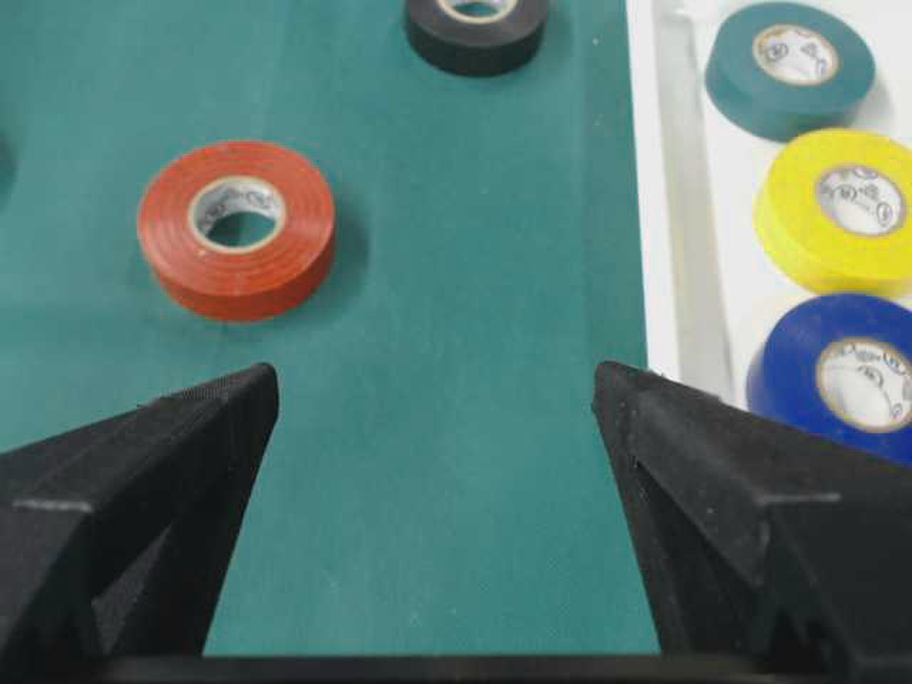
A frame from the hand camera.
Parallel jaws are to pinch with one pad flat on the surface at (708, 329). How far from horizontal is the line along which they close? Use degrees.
87
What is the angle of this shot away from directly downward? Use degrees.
30
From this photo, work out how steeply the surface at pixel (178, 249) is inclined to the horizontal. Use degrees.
2
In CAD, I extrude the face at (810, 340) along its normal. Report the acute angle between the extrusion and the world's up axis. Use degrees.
1
